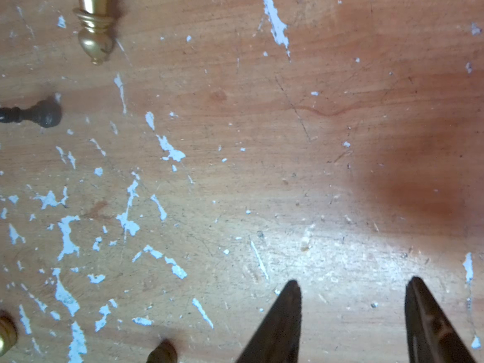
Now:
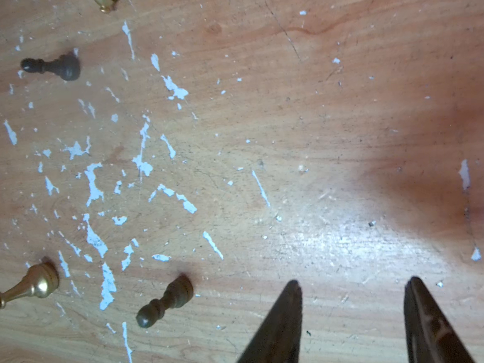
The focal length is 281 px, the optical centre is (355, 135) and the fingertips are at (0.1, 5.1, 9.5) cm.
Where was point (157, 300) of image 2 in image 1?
out of view
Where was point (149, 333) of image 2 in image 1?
out of view
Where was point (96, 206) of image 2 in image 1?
[69, 261]
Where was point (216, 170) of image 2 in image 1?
[211, 237]
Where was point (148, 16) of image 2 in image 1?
[146, 72]
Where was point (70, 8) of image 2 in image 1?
[53, 52]
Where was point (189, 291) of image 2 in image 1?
[172, 359]
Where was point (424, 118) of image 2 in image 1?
[431, 210]
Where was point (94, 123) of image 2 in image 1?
[74, 174]
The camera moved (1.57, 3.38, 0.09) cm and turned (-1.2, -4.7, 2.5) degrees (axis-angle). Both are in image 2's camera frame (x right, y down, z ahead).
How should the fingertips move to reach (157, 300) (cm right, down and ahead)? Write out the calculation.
In image 1: out of view, so can't triangulate
Estimated depth ≈ 16.3 cm
Right of the camera ≈ -11.5 cm
Down from the camera ≈ 9.0 cm
Offset = (right, down, depth) - fingertips = (-11.5, 9.0, 16.3) - (0.1, 5.1, 9.5) = (-11.6, 3.9, 6.8) cm
Between the fingers? no
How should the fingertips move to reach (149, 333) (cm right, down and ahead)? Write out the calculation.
In image 1: out of view, so can't triangulate
Estimated depth ≈ 19.8 cm
Right of the camera ≈ -14.6 cm
Down from the camera ≈ 13.1 cm
Offset = (right, down, depth) - fingertips = (-14.6, 13.1, 19.8) - (0.1, 5.1, 9.5) = (-14.7, 8.0, 10.3) cm
Between the fingers? no
